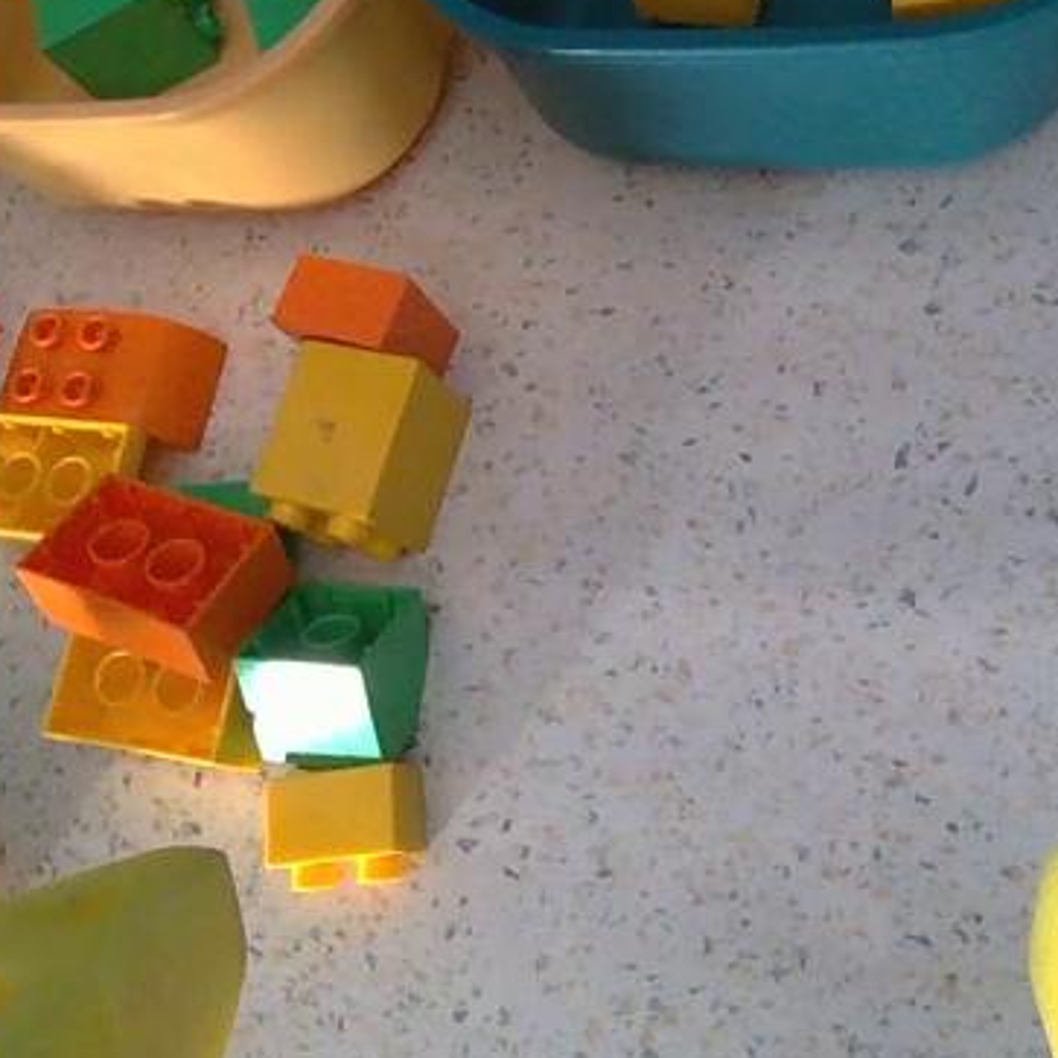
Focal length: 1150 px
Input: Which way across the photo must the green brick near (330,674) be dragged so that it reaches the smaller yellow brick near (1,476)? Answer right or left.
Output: left
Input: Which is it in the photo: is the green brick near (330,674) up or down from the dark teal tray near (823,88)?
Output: down
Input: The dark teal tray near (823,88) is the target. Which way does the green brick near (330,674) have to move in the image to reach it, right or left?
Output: right
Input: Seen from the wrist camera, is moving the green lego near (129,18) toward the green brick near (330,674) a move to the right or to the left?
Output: right
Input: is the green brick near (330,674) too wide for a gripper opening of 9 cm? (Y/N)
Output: N
